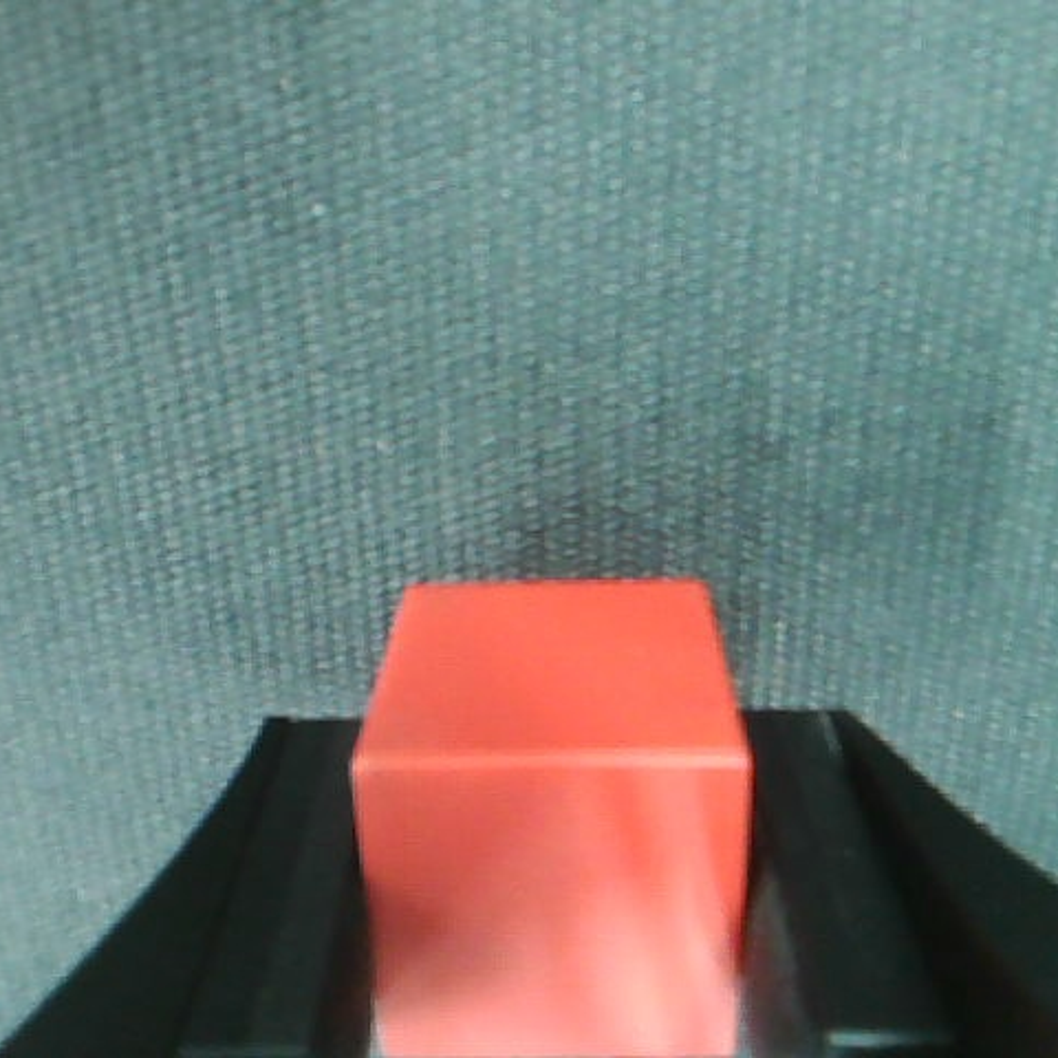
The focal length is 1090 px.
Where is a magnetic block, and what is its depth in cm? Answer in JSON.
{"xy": [552, 759], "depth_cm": 8.8}
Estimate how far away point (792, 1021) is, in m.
0.076
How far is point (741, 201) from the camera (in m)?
0.118
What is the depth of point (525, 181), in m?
0.117
